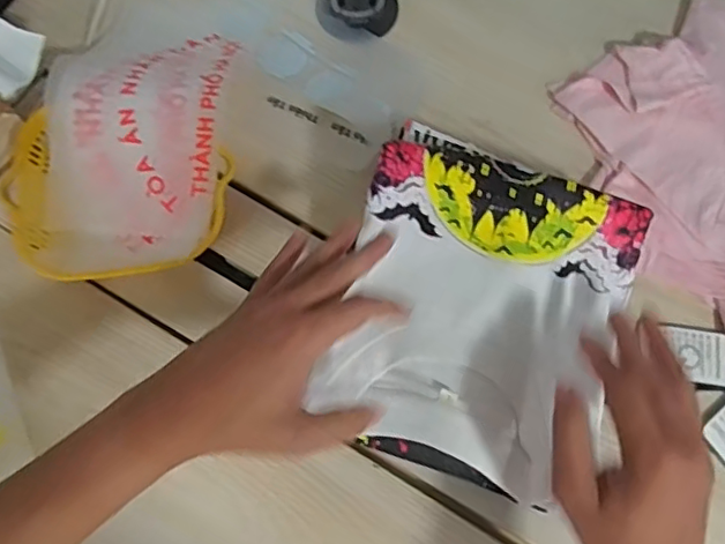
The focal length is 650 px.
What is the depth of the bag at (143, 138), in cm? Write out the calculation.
Opposite edges: (143, 4), (143, 265)
Physical size ~ 24.1 cm
Size in the image = 265 - 4 = 261 px
Depth = focal length * physical size / size in the image = 650 * 24.1 / 261 = 60.0 cm
